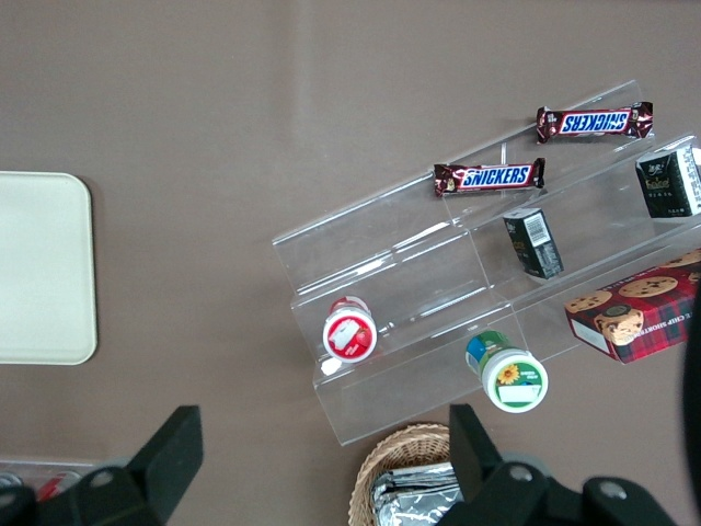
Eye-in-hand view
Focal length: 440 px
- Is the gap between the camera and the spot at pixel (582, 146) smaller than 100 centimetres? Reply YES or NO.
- YES
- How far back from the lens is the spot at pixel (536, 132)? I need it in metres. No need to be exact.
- About 0.57 metres
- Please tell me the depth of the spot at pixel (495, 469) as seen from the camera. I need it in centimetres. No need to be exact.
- About 10 centimetres
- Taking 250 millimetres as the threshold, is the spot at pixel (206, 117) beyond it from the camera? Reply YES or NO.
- YES
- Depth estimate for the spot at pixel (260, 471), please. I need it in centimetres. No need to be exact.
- About 62 centimetres
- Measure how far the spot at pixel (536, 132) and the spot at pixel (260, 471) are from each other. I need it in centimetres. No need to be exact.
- About 60 centimetres
